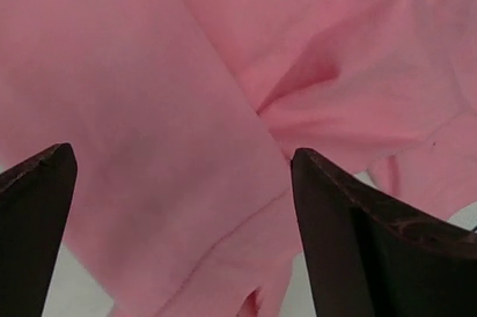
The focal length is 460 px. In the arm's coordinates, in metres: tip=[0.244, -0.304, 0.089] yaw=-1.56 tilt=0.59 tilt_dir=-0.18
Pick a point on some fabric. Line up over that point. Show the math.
Fabric: at (189, 2)
Where the gripper would land: (168, 95)
Offset right in the picture: about 0.009 m
Offset up in the picture: about 0.044 m
Picture right, in the arm's axes = (cos(yaw), sin(yaw)) = (cos(-1.56), sin(-1.56)) = (0.011, -1.000)
Picture up, in the arm's axes = (-sin(yaw), cos(yaw)) = (1.000, 0.011)
Move = offset right * picture right + offset up * picture up = 0.009 * (0.011, -1.000) + 0.044 * (1.000, 0.011) = (0.044, -0.009) m
Target = tip + move = (0.244, -0.304) + (0.044, -0.009) = (0.288, -0.313) m
Length of the move = sqrt(0.044^2 + (-0.009)^2) = 0.045 m
Lined up already (within 0.02 m)? 0.045 >= 0.02, so no
